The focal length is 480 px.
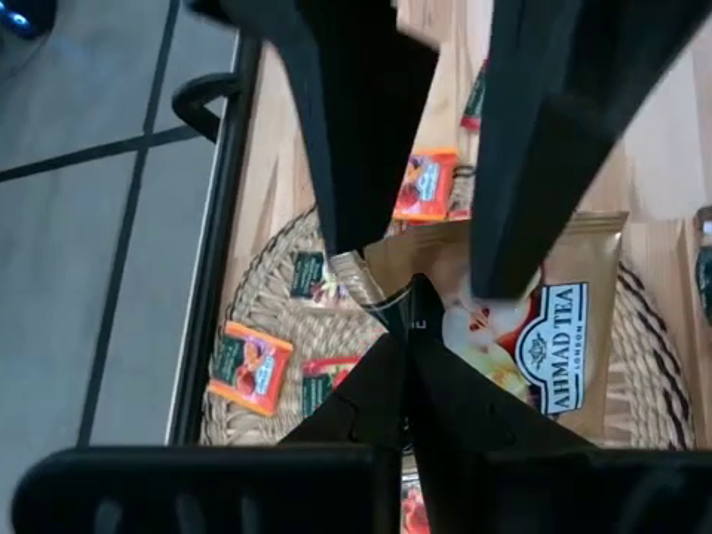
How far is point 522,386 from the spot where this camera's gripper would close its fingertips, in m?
0.030

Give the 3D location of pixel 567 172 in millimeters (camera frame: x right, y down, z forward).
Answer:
(36, -16, 80)

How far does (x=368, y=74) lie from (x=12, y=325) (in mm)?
2677

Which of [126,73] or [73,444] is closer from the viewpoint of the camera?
[73,444]

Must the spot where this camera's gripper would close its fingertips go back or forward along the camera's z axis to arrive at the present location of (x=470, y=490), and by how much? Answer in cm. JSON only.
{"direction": "back", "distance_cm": 4.9}

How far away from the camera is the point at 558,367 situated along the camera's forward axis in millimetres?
116

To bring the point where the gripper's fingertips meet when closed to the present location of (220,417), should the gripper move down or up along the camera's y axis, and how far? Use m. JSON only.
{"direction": "down", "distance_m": 0.115}

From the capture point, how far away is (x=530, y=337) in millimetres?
115

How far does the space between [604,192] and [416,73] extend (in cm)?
25.4

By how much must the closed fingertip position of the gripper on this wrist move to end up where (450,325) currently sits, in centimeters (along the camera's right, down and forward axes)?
(1.0, -0.7, 0.1)

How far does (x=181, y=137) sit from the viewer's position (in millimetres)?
2040

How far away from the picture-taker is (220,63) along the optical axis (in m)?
2.080

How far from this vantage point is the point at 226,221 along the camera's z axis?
0.495 metres

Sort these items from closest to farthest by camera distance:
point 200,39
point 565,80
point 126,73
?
point 565,80 → point 200,39 → point 126,73

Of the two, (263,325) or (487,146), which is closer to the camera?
(487,146)

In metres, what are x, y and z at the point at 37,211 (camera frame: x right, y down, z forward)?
(-1.597, -0.279, 2.423)

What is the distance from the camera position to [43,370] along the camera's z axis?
2037 mm

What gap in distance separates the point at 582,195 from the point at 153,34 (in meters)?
2.782

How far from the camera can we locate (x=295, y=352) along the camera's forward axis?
41.1cm

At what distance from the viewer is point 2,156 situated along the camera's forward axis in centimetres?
277.4

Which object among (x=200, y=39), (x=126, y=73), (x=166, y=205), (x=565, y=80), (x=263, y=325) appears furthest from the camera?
(x=126, y=73)

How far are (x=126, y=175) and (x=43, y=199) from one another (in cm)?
61.9

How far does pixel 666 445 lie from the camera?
273 millimetres

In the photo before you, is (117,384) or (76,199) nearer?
(117,384)

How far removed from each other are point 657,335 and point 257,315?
1.034 ft

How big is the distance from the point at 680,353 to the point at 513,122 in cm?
27.9

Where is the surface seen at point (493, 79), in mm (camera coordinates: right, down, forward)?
(22, -30, 76)
